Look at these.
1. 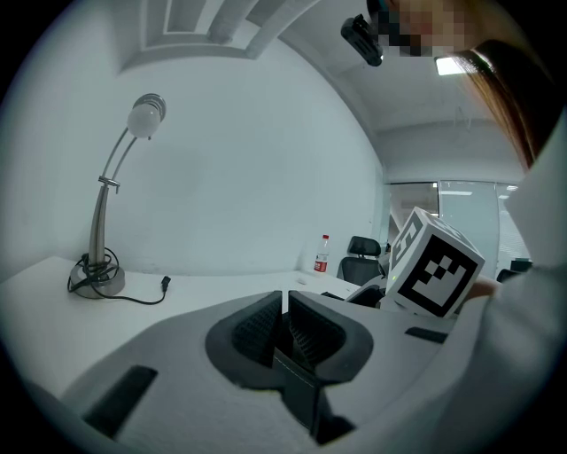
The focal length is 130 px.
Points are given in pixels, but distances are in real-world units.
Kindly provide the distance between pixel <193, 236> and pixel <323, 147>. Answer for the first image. around 92.0 cm
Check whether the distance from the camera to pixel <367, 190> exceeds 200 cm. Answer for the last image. no
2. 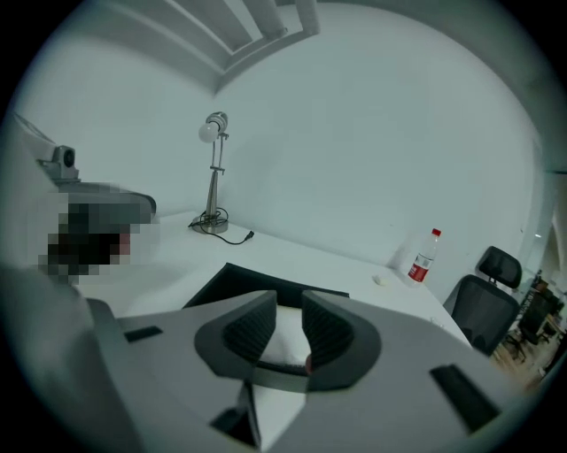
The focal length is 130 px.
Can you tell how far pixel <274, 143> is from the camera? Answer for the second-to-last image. around 57.8 cm
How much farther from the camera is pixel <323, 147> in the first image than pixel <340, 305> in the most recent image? 74.7 cm
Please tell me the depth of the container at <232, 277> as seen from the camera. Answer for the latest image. around 19.8 cm
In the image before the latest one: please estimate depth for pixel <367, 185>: around 143.1 cm
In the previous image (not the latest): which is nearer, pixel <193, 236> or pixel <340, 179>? pixel <193, 236>
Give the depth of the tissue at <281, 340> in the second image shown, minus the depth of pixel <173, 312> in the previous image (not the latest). -2.7 cm
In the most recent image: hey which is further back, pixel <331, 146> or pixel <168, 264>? pixel <331, 146>
